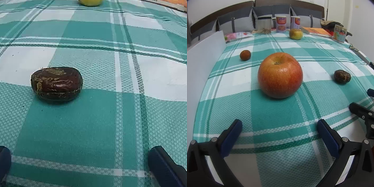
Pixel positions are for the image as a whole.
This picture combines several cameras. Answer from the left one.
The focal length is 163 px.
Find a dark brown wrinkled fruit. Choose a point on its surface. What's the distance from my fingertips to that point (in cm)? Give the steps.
Where the fingertips would meet: pixel (80, 145), depth ≈ 12.9 cm
Dark brown wrinkled fruit: pixel (57, 84), depth ≈ 12.5 cm
Ahead = object depth - fingertip depth = 12.5 - 12.9 = -0.4 cm
Right of the fingertips ≈ -1.8 cm
Down from the fingertips ≈ -5.0 cm
Distance = sqrt(ahead^2 + right^2 + down^2) = sqrt((-0.4)^2 + (-1.8)^2 + (-5.0)^2) = 5.3 cm
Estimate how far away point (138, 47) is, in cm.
20.5
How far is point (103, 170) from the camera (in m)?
0.100
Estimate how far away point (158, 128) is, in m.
0.121
